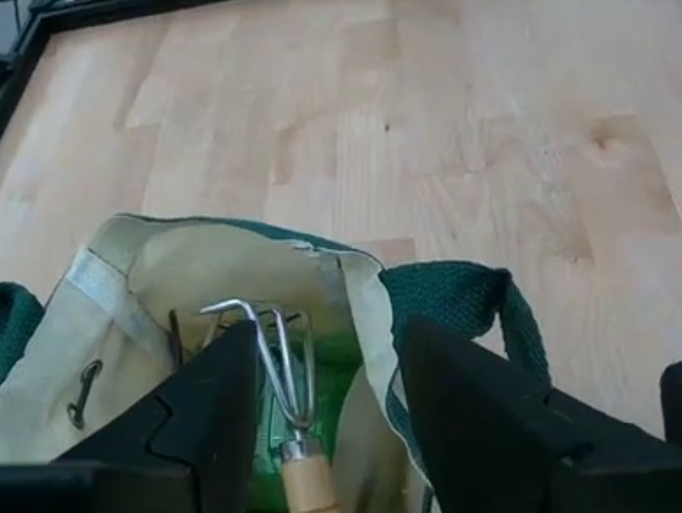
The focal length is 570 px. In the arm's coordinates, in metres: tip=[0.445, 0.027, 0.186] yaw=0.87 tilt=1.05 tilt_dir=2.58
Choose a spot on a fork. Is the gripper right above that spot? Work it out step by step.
Fork: at (311, 492)
Spot straight below the gripper: (379, 493)
Gap right in the image ≈ -0.021 m
Gap up in the image ≈ -0.002 m
Image right, in the arm's axes = (cos(yaw), sin(yaw)) = (cos(0.87), sin(0.87)) = (0.645, 0.764)
Image up, in the arm's axes = (-sin(yaw), cos(yaw)) = (-0.764, 0.645)
Move = gap right × image right + gap up × image up = -0.021 × (0.645, 0.764) + (-0.002) × (-0.764, 0.645) = (-0.012, -0.017) m
New position = tip + move = (0.445, 0.027) + (-0.012, -0.017) = (0.433, 0.010) m
Distance to move = √((-0.012)² + (-0.017)²) = 0.021 m
Lined up (within 0.02 m)? 0.021 ≥ 0.02, so no
